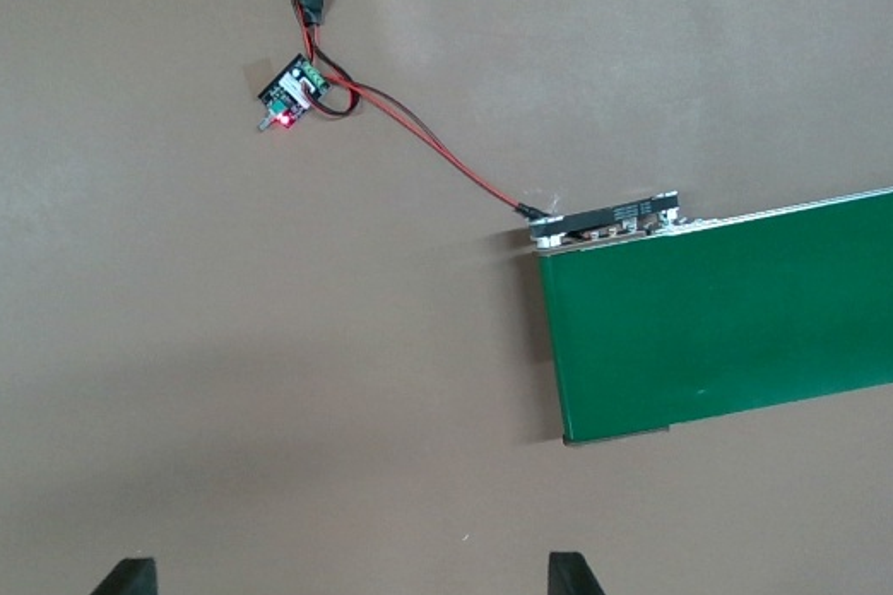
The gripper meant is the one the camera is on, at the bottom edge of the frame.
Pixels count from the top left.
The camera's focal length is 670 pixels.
in gripper frame, up/down to the small circuit board near x=300, y=82?
[A] up 9 inches [B] down 9 inches
Answer:
A
How far forward, along the gripper's axis, is the small circuit board near x=300, y=82 from the tips of the jaws?
[A] 15 inches [B] 107 inches [C] 56 inches [D] 29 inches
Answer:
A
Tell me which way, left or right, the TCP should go for the small circuit board near x=300, y=82.
[A] right [B] left
Answer:
B
